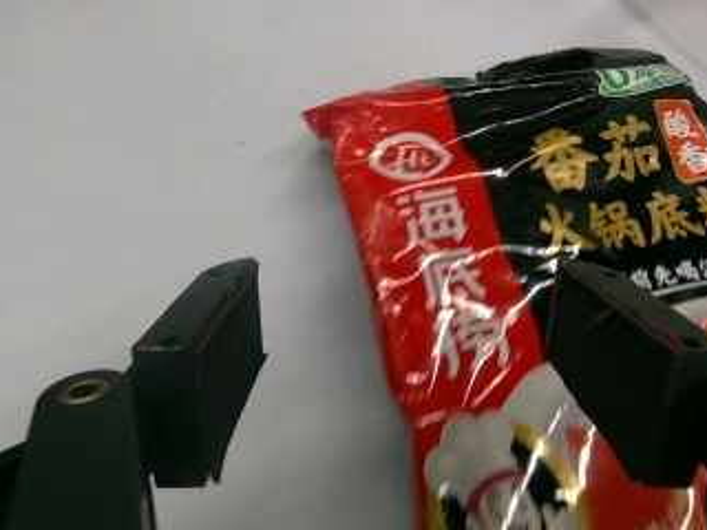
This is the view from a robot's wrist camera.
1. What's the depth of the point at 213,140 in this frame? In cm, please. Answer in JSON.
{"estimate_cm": 21}
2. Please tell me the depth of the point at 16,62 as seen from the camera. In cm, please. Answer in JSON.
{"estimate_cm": 25}
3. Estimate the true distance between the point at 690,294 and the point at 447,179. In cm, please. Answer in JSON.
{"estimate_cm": 8}
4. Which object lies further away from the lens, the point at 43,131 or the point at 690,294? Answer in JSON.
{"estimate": "point at 43,131"}
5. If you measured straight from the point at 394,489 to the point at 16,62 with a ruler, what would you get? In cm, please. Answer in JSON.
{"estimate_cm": 27}
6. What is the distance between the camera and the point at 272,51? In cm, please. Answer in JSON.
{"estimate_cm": 24}
